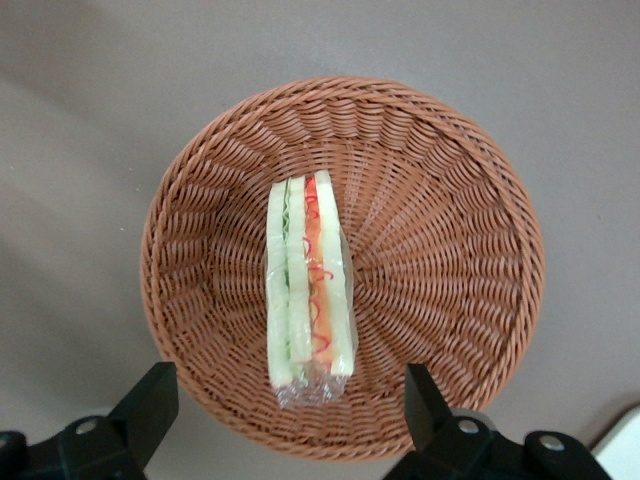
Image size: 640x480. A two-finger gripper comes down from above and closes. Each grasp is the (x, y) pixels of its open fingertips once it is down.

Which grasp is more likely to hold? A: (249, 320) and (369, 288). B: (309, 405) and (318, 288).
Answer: A

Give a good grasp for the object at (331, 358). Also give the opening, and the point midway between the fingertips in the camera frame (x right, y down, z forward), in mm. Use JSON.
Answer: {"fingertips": [[249, 285], [363, 265]], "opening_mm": 74, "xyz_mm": [-11, 20, 247]}

